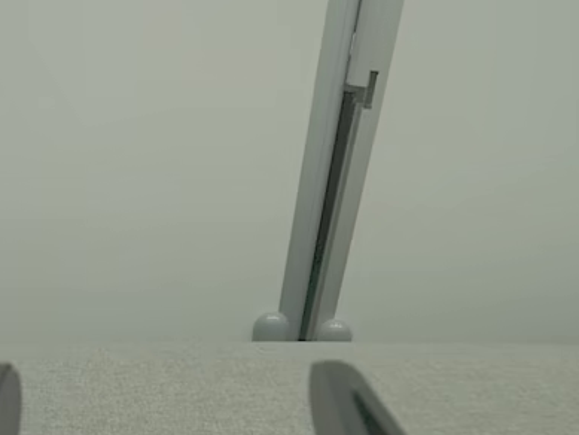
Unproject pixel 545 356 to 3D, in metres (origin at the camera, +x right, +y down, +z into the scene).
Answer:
(0.179, 0.099, 0.533)

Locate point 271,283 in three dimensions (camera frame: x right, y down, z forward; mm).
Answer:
(-19, 74, 808)

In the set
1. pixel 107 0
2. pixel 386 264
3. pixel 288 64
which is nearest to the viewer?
pixel 107 0

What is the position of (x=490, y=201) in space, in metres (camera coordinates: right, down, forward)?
(0.209, -0.013, 0.817)

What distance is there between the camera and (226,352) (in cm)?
46.2

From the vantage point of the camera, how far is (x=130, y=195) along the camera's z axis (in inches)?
28.89

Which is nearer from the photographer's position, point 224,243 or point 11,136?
point 11,136

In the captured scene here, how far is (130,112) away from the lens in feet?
2.322

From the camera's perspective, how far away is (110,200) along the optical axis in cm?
73.1

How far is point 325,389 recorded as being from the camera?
0.324 feet

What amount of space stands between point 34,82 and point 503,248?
520mm

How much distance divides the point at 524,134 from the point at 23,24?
0.502 meters

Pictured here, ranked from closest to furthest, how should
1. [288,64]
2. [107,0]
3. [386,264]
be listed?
[107,0]
[288,64]
[386,264]

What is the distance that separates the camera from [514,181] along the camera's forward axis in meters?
0.814

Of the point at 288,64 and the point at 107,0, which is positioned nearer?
the point at 107,0

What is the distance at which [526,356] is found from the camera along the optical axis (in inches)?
20.77

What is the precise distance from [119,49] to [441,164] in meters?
0.341

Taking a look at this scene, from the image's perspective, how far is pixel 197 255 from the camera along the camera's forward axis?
775 millimetres

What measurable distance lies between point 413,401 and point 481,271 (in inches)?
17.42

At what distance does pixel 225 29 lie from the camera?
2.319 ft

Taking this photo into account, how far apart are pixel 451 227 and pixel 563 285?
162 millimetres

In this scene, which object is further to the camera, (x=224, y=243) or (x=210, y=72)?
(x=224, y=243)
